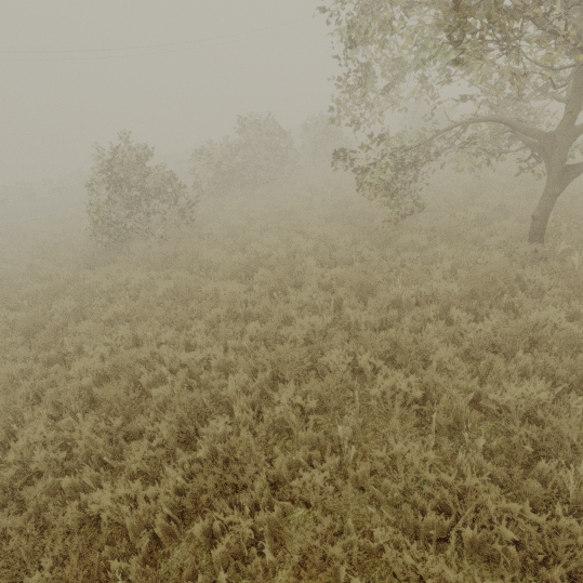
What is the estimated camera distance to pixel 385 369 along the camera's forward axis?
5109 millimetres

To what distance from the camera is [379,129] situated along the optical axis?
33734mm

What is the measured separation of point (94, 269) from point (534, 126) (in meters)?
12.9

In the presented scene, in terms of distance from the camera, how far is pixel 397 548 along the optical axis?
3.26 meters

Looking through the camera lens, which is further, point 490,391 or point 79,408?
point 79,408

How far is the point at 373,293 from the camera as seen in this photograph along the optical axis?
23.2ft

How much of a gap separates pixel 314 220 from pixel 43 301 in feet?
26.3

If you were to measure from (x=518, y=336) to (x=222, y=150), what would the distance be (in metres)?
15.8

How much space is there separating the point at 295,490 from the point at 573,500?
8.45ft

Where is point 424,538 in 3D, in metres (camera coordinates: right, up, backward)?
(1.24, -2.31, -3.30)

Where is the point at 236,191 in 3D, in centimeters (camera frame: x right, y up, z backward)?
(-276, 495, -1705)

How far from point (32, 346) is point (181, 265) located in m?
3.76

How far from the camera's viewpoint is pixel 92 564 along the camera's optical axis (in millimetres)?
3296

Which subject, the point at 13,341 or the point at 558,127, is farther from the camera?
the point at 13,341

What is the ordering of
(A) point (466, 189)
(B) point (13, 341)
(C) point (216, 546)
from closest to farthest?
(C) point (216, 546) → (B) point (13, 341) → (A) point (466, 189)

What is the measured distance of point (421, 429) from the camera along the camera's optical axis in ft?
14.4

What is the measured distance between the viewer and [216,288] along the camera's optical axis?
7.62m

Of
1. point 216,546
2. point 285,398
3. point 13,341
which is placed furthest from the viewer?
point 13,341

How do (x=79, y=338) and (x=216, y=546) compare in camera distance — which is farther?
(x=79, y=338)

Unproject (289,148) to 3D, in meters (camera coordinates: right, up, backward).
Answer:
(-0.14, 7.69, -18.58)

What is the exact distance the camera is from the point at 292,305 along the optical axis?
6.95 m

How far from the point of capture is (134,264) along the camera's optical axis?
10467mm
